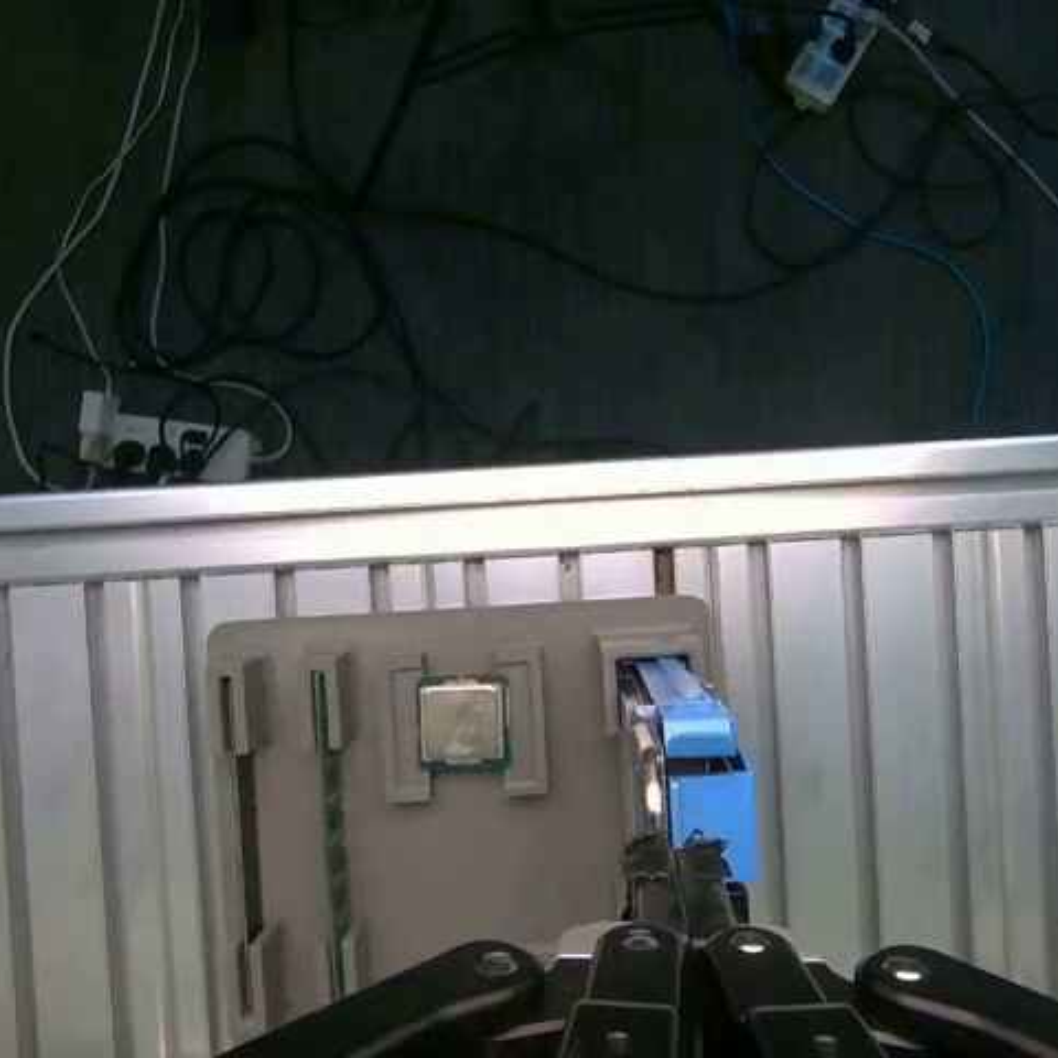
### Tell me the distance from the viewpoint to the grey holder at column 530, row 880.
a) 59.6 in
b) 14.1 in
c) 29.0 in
b) 14.1 in

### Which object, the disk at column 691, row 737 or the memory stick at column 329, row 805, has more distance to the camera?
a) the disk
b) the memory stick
b) the memory stick

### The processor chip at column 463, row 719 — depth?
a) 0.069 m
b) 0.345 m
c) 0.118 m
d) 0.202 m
b) 0.345 m

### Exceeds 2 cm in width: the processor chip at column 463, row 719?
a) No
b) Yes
b) Yes

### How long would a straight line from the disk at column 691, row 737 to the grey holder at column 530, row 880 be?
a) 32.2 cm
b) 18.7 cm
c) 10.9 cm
b) 18.7 cm

